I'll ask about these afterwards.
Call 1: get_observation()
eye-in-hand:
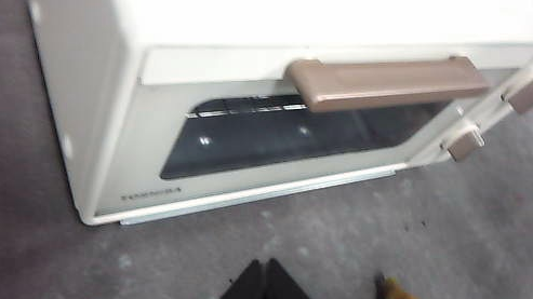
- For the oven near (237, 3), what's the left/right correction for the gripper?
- 1.4 centimeters to the left
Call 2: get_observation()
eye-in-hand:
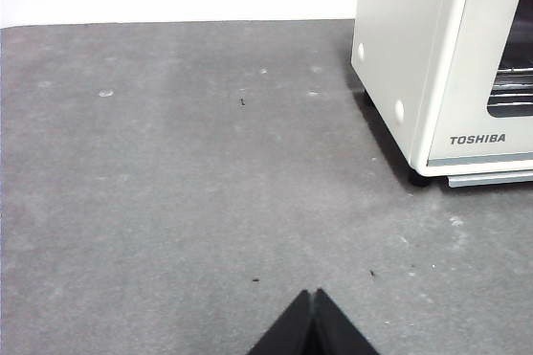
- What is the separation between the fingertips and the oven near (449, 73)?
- 19.9 centimeters
